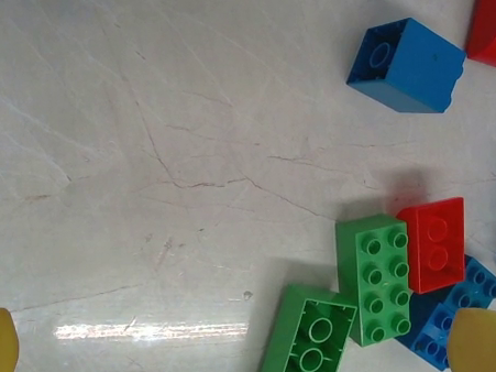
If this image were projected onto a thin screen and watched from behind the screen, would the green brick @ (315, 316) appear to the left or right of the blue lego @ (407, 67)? right
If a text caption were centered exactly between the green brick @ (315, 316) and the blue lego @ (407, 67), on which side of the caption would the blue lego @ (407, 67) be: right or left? right
